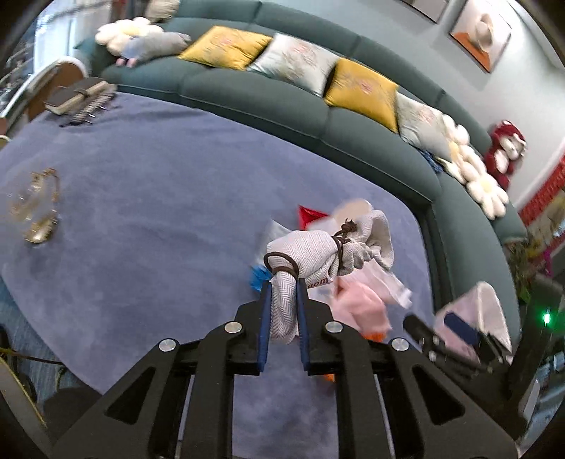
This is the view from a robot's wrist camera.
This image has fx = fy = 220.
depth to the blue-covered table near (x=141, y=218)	26.7 cm
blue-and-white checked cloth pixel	can't see any blue-and-white checked cloth
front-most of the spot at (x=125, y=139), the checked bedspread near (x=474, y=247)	checked bedspread not visible
